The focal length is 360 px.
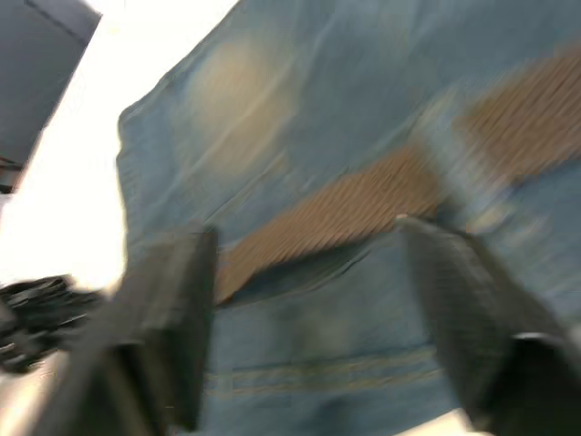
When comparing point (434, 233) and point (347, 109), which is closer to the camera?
point (434, 233)

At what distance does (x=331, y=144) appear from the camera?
0.710ft

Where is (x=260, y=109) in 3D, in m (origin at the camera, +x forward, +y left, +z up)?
(0.287, 0.024, 0.087)

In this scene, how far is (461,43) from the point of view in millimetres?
179

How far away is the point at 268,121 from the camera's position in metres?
0.273

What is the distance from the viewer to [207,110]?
338 millimetres

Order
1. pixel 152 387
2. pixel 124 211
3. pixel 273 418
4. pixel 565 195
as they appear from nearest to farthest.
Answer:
1. pixel 152 387
2. pixel 565 195
3. pixel 273 418
4. pixel 124 211

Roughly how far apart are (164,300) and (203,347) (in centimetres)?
1.6

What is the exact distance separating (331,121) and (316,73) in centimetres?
5.1

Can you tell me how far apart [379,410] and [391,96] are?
15.7 cm

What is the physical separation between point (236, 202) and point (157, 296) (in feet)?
0.659

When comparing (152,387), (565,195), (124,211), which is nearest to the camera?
(152,387)

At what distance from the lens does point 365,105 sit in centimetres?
21.0

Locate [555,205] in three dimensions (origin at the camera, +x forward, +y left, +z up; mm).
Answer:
(115, -87, 4)

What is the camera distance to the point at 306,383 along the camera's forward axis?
0.168 meters

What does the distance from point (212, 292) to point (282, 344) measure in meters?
0.111

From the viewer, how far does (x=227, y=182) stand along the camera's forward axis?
0.279 meters

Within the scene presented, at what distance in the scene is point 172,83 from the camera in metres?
0.395

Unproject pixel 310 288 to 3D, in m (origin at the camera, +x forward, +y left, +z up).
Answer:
(0.177, -0.010, -0.035)

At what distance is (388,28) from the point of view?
0.220 meters

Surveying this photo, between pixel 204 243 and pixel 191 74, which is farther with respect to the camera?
pixel 191 74

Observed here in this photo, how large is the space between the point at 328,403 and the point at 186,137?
0.270m

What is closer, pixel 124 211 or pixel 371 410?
pixel 371 410
